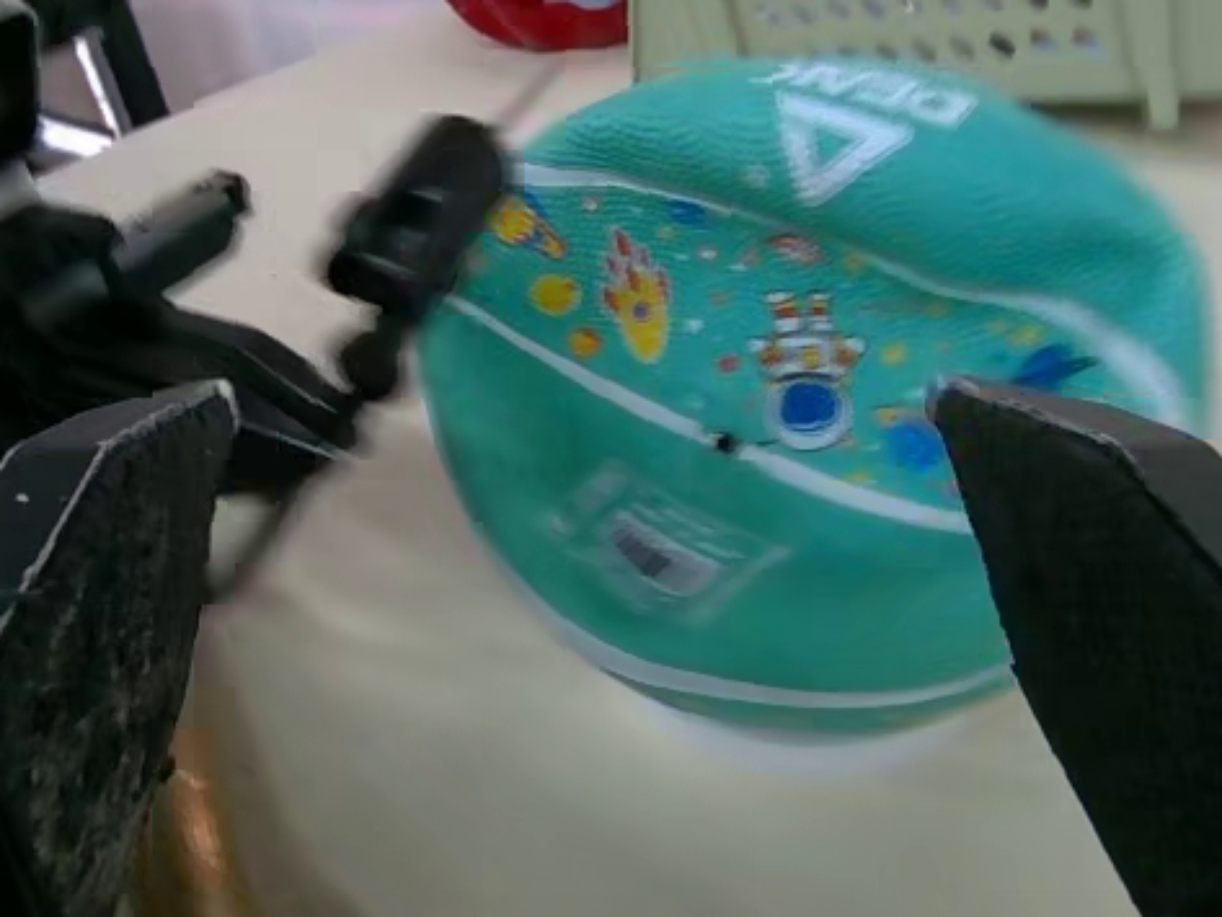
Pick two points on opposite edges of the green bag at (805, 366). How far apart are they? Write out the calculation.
Actual size ≈ 14.5 cm
Endpoints: (588, 654), (1006, 101)
Apparent size = √((1006 - 588)² + (654 - 101)²) = 693 px
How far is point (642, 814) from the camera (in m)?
0.252
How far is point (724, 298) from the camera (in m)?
0.252
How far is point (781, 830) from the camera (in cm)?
24.1
